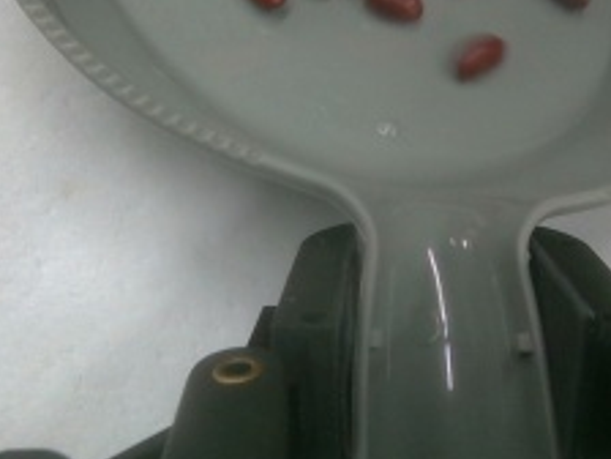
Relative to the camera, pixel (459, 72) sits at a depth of 14.1 cm.
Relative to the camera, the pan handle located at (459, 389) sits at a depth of 7.6 cm.
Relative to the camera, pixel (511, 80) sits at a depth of 14.3 cm.
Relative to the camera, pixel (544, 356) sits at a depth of 7.7 cm.
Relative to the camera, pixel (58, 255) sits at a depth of 11.9 cm.
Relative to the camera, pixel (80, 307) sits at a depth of 11.6 cm.
